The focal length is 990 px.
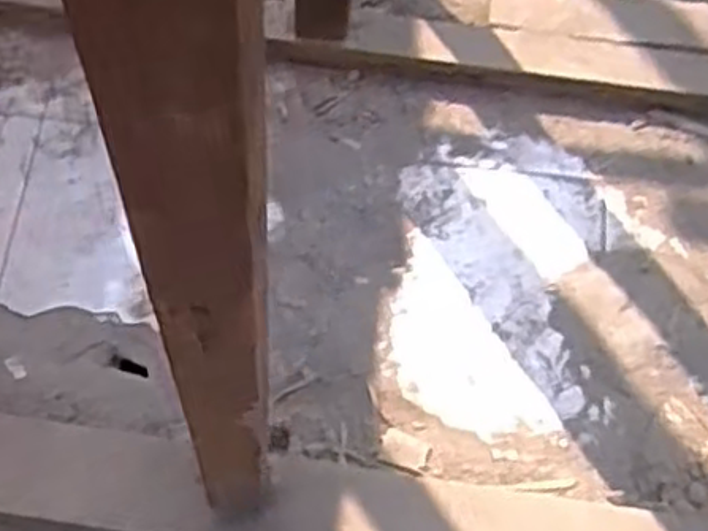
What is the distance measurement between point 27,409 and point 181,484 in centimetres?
24.9

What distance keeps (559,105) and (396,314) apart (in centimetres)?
38.2

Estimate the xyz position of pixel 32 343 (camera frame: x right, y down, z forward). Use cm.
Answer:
(-41.9, 10.1, 126.5)

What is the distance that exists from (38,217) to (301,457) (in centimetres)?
50.5

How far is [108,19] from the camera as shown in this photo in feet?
1.186

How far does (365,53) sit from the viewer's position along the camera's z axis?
4.647ft

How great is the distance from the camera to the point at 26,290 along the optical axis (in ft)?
4.267

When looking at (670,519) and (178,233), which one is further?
(670,519)

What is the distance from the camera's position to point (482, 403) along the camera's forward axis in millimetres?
1248

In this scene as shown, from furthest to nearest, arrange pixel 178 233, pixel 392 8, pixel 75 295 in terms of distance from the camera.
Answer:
pixel 392 8 → pixel 75 295 → pixel 178 233

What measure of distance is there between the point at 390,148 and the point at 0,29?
597mm

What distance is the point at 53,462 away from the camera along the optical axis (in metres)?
1.143

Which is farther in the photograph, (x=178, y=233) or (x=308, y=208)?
(x=308, y=208)

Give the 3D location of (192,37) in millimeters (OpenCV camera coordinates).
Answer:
(-59, -82, 361)

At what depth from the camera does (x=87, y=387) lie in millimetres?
1248

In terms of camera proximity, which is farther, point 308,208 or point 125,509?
point 308,208

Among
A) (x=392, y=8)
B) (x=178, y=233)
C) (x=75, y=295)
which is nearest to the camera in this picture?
(x=178, y=233)

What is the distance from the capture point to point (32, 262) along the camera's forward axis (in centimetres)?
132.5

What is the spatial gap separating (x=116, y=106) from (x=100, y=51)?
3.3 cm

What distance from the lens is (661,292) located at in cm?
130.6

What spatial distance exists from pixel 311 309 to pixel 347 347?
0.069 metres

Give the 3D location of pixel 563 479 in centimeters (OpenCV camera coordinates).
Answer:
(25.2, 25.9, 120.0)

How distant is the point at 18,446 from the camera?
3.795 ft
